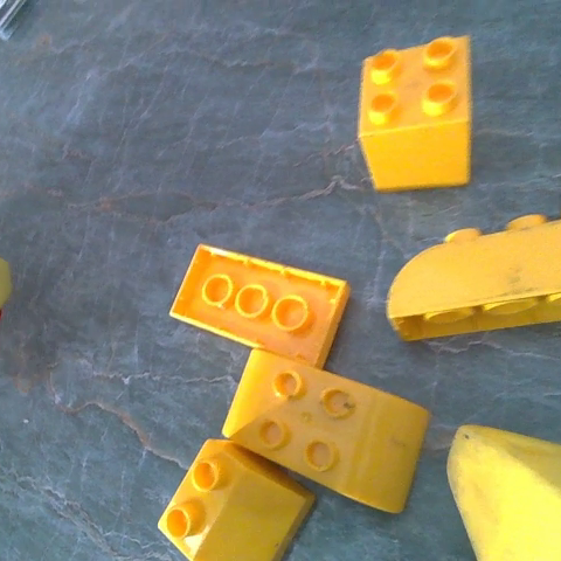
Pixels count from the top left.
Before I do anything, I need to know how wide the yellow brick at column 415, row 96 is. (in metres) My estimate is 0.032 m.
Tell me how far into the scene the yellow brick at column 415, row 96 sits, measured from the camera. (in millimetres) Somewhere near 140 mm.
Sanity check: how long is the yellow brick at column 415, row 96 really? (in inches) It's 1.9 in long.
